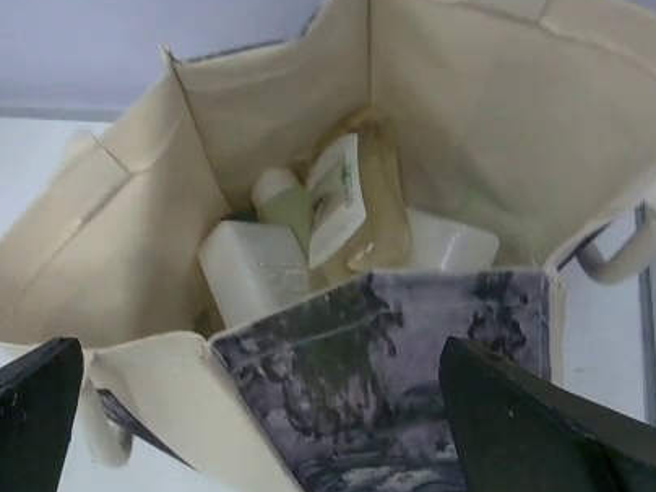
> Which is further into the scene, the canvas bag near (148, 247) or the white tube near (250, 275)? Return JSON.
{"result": "white tube"}
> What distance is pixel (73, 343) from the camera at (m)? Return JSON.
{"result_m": 0.141}
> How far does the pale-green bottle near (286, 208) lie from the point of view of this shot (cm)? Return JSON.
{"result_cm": 51.9}
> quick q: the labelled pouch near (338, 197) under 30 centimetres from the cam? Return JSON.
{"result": false}
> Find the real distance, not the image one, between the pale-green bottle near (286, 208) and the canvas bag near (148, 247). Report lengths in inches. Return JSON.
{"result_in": 6.0}
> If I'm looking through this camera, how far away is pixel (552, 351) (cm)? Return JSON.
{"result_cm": 29.1}
